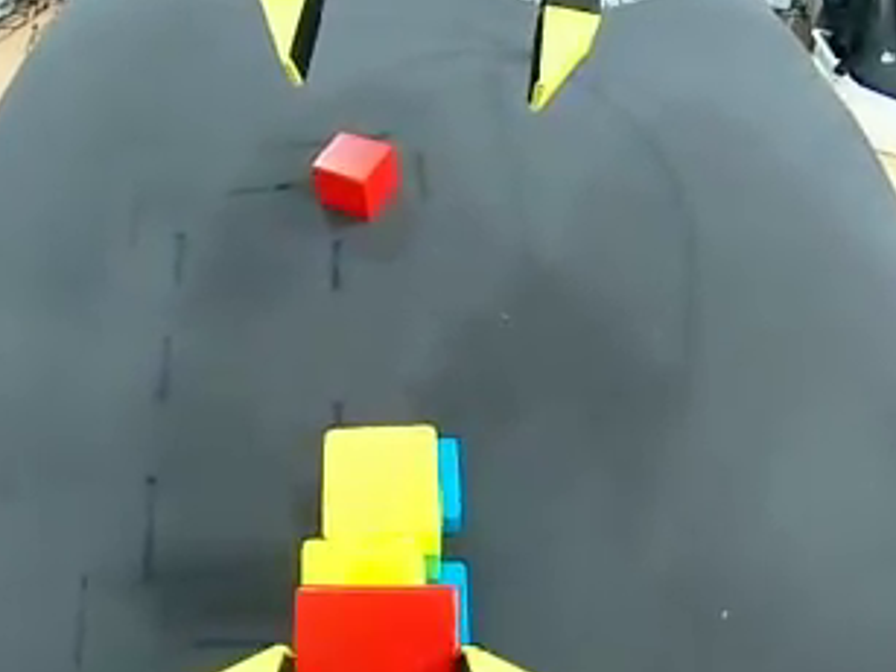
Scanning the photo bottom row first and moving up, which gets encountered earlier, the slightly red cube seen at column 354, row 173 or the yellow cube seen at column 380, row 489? the yellow cube
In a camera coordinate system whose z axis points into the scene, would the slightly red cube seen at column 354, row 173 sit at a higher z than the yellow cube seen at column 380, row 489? yes
